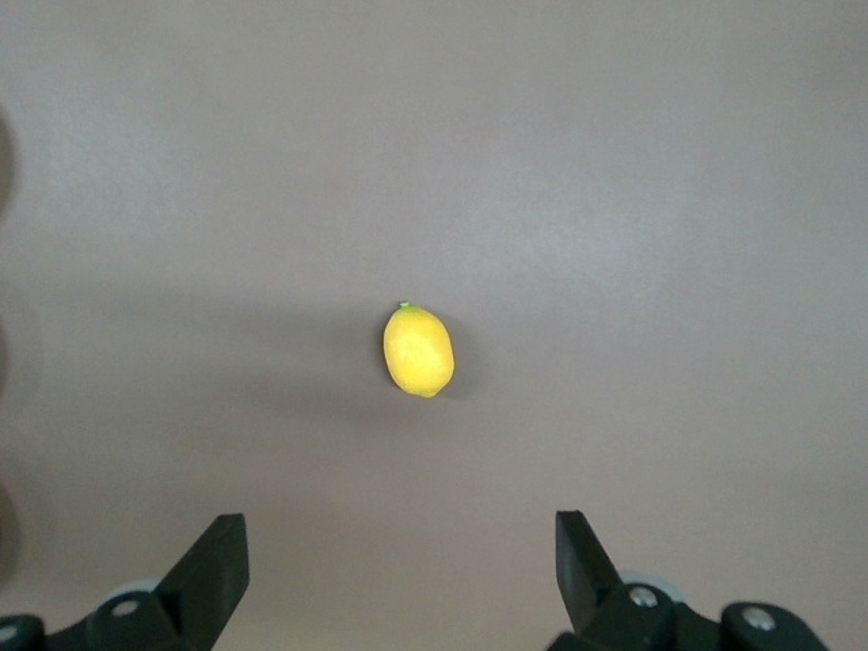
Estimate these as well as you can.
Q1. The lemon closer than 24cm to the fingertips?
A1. nope

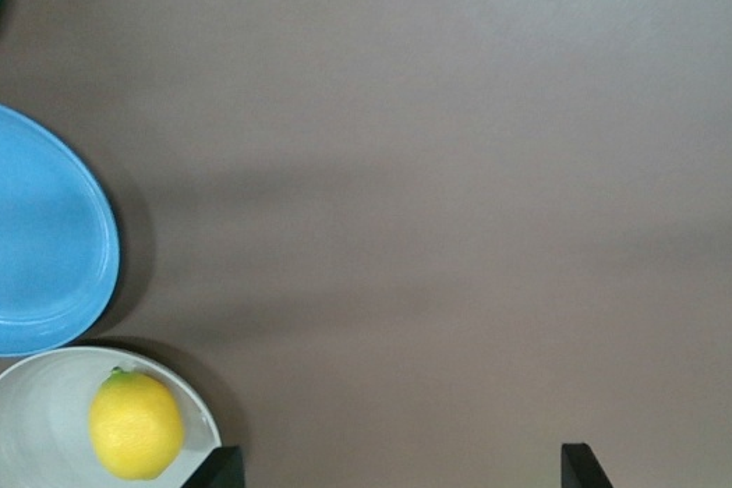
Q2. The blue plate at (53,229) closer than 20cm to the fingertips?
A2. nope

